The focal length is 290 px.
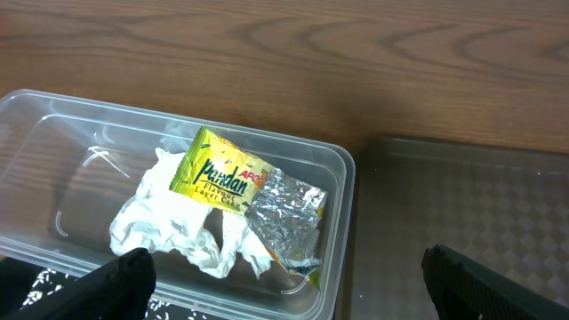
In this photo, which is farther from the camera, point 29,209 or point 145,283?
point 29,209

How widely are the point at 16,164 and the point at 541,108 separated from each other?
24.67 inches

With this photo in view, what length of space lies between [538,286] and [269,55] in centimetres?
38.0

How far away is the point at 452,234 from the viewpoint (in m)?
0.282

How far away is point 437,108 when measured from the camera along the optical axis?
1.116 feet

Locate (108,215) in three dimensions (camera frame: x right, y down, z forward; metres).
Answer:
(-0.197, 0.061, 0.315)

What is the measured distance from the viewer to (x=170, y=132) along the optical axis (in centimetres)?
27.1

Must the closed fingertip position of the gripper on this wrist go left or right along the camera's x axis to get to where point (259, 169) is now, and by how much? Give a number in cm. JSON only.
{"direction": "left", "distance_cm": 2.2}

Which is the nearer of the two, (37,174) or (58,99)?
(58,99)

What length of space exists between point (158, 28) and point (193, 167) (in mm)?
297

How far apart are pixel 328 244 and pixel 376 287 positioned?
85 millimetres

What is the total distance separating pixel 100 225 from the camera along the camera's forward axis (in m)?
0.311

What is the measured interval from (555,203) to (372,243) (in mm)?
190

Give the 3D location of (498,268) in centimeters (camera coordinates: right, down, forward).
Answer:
(19.8, 10.1, 26.7)

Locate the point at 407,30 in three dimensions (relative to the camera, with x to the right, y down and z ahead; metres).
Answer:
(0.164, -0.176, 0.390)

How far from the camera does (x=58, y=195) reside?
1.075ft

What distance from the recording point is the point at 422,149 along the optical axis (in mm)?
315

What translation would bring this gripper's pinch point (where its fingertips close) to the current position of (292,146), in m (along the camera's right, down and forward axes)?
(0.005, -0.045, 0.135)

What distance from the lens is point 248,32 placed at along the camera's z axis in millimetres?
406

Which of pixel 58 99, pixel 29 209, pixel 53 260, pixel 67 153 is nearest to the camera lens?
pixel 53 260

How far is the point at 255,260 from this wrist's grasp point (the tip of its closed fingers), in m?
0.195

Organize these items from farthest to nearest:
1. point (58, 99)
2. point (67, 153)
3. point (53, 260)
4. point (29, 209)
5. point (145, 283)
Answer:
1. point (67, 153)
2. point (29, 209)
3. point (58, 99)
4. point (53, 260)
5. point (145, 283)

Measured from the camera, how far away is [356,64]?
0.373 m

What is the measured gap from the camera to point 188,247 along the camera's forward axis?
0.264 m

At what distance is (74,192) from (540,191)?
0.506 meters

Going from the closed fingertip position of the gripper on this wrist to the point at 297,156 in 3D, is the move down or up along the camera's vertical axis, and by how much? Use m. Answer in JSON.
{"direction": "up", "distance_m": 0.037}

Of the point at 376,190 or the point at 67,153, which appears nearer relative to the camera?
the point at 376,190
